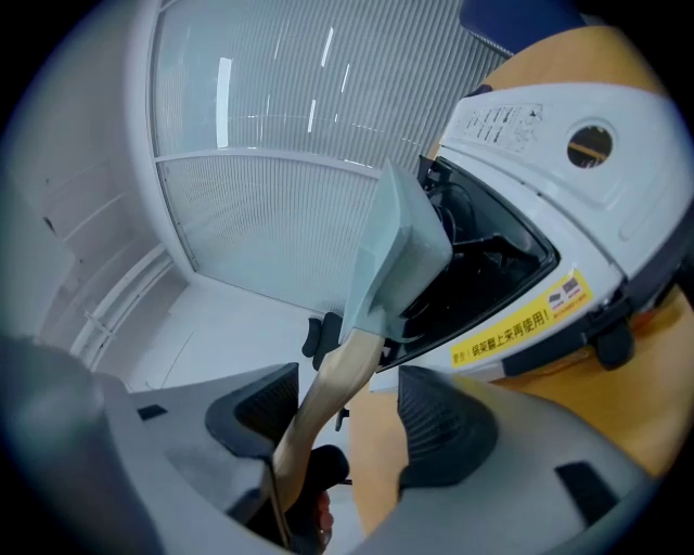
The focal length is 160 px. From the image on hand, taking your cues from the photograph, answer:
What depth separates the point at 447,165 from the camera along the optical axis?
5.03 inches

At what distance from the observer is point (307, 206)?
76.5 cm

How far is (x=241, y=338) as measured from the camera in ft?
4.15

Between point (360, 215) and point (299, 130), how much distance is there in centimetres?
46.6

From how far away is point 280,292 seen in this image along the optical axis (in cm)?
129.5

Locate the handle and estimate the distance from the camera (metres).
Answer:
[325, 391], 0.075 metres

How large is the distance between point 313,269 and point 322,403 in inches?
39.71

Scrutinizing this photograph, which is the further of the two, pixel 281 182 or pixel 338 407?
pixel 281 182

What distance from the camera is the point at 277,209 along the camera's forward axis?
797 millimetres

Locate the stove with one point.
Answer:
(541, 164)

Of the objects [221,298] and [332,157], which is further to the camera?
[221,298]

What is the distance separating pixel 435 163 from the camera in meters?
0.15

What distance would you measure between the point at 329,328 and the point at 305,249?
0.65 meters

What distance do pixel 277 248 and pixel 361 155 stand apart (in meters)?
0.73

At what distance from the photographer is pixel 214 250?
109.9 centimetres

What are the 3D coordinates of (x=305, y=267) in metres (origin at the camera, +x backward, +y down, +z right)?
(-1.054, -0.070, -0.280)

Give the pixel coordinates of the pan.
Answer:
[395, 260]

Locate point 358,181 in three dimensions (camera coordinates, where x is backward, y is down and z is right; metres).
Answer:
(-0.650, -0.422, 0.048)

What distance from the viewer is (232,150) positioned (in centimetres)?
58.0

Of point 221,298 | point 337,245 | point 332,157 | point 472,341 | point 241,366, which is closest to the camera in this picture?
point 472,341
